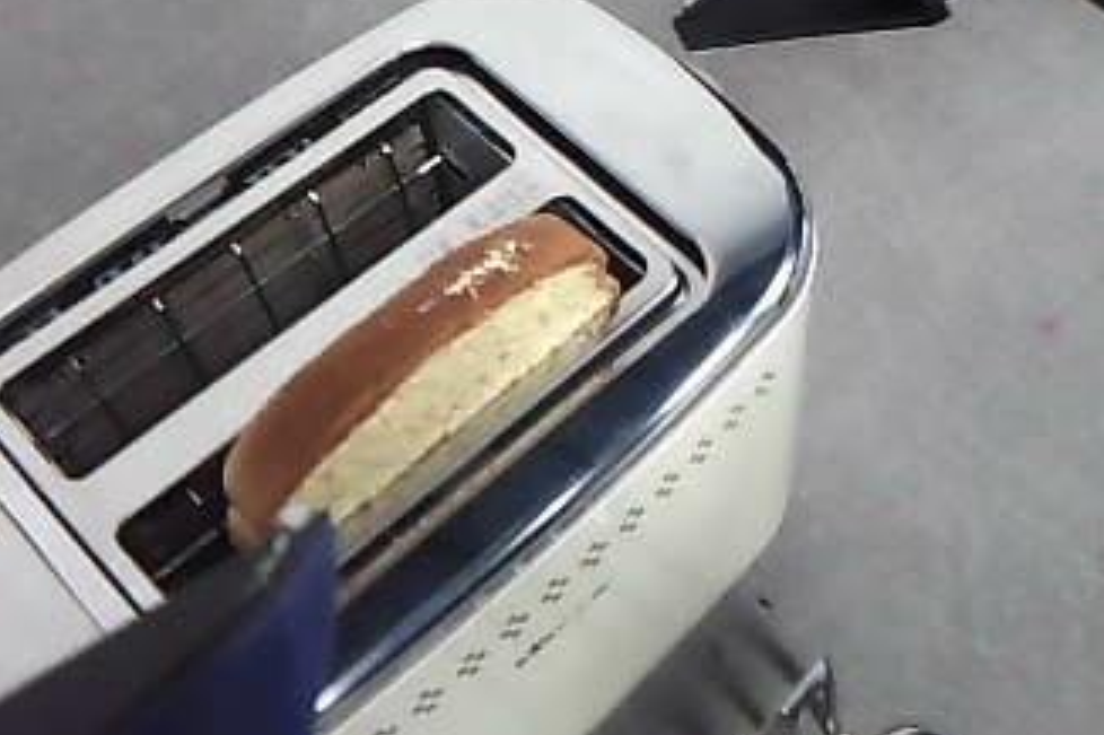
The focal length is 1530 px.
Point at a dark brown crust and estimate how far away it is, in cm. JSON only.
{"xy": [350, 381], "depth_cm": 32.6}
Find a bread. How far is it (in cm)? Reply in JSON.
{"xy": [516, 296], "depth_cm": 34.5}
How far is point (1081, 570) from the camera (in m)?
0.549
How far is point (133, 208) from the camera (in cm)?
41.1
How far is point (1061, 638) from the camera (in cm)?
53.5
